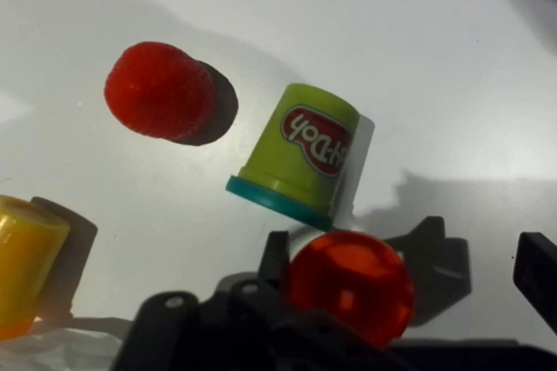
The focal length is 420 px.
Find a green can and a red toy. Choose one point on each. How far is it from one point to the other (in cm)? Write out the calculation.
Green can: pixel (288, 180), depth ≈ 17.3 cm
Red toy: pixel (159, 88), depth ≈ 17.4 cm
Gap across the image ≈ 6.5 cm
Depth gap = 17.4 − 17.3 = 0.1 cm
Straight-line distance = √(gap across the image² + depth gap²) = √(6.5² + 0.1²) = 6.5 cm
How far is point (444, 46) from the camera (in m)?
0.21
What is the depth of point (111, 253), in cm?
22.5
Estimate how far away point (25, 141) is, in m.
0.22
